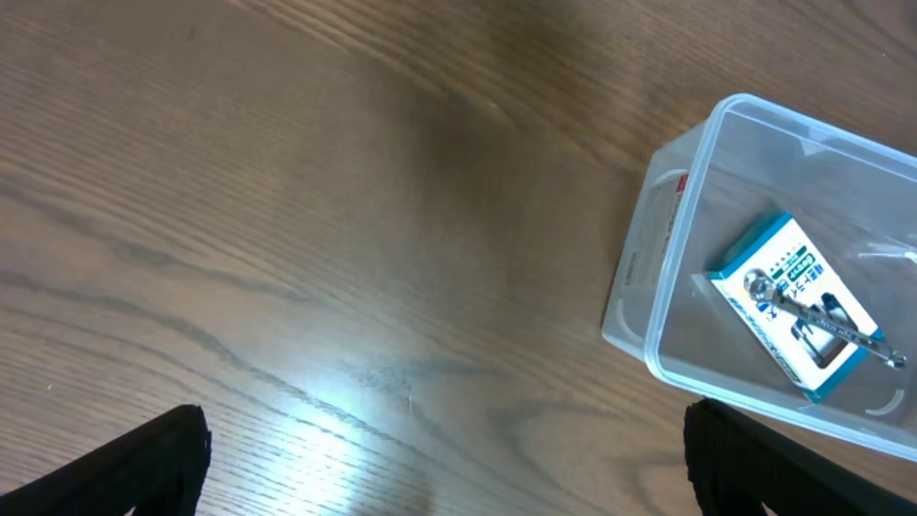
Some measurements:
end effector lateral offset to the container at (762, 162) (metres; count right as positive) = 0.251
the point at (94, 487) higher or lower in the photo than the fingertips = lower
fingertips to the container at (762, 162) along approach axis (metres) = 0.312
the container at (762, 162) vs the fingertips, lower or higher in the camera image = higher
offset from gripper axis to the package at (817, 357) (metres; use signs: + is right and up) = 0.280, -0.158
